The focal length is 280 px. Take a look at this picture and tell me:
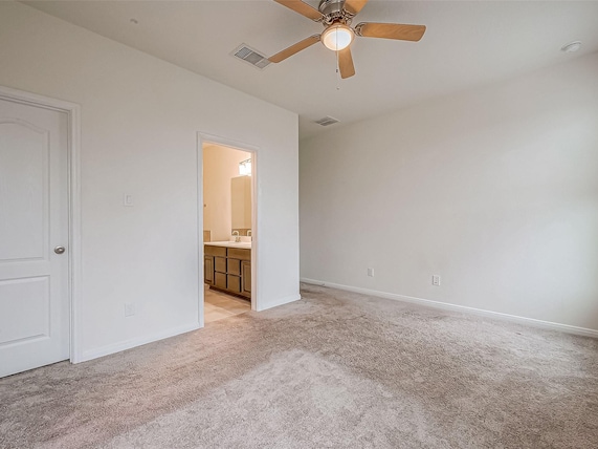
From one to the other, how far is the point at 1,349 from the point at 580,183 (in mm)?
5221

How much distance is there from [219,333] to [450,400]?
2093 mm

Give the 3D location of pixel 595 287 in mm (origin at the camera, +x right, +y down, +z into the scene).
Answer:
(2887, 619, 2841)

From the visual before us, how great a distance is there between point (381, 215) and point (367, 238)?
0.44 meters

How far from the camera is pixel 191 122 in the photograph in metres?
2.98

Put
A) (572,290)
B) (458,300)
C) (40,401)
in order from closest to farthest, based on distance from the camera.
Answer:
(40,401), (572,290), (458,300)

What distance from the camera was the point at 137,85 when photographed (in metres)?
2.61

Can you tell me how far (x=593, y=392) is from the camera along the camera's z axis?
192cm

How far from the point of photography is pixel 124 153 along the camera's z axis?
2512 mm

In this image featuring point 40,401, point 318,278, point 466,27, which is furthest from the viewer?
point 318,278

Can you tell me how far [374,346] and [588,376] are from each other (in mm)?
1512

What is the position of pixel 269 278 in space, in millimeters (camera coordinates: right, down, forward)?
(-401, 728, 3826)

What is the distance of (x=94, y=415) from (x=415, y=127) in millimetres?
4423

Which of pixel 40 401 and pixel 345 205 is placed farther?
pixel 345 205

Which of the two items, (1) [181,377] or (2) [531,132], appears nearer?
(1) [181,377]

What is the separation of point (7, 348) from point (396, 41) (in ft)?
12.9

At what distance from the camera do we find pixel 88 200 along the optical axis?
7.61 feet

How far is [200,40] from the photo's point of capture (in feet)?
8.07

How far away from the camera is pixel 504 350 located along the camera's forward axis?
2.55 metres

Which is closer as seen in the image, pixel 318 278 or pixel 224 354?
pixel 224 354

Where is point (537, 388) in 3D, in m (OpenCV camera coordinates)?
(1.62, 1.11, 1.97)

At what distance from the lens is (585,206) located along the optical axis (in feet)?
9.44

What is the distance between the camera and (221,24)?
7.47 ft
